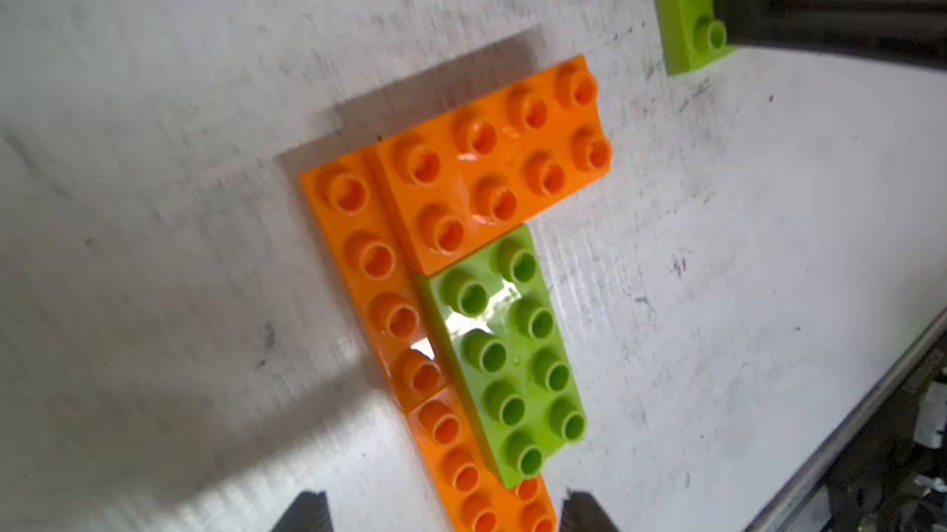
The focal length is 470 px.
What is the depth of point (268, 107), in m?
0.109
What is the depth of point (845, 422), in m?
0.253
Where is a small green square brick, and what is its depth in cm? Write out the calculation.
Location: (487, 300)
Edges: (471, 254), (540, 468)
Size in pixels = √((540 − 471)² + (468 − 254)²) = 225 px
Actual size ≈ 6.0 cm
Depth = focal length × actual size ÷ size in pixels = 470 × 6.0 ÷ 225 = 12.5 cm
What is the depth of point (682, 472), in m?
0.195
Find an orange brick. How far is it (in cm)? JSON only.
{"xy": [473, 170], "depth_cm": 11.3}
